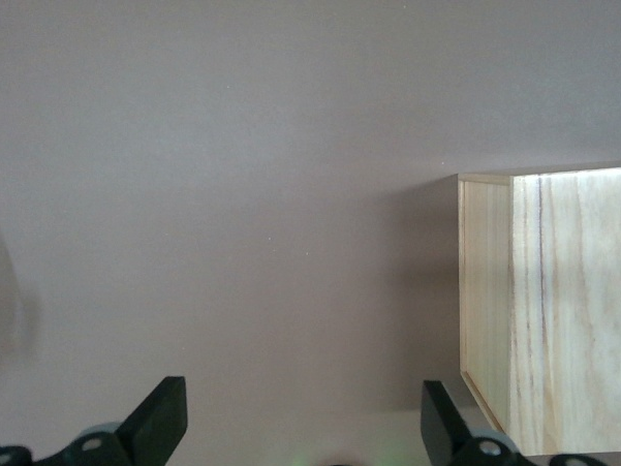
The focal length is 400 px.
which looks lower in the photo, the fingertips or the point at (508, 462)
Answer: The point at (508, 462).
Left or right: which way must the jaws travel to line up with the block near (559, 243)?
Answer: Right.
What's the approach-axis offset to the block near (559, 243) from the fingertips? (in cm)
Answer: 27.8 cm.
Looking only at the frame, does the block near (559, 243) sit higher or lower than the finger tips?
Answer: Higher.
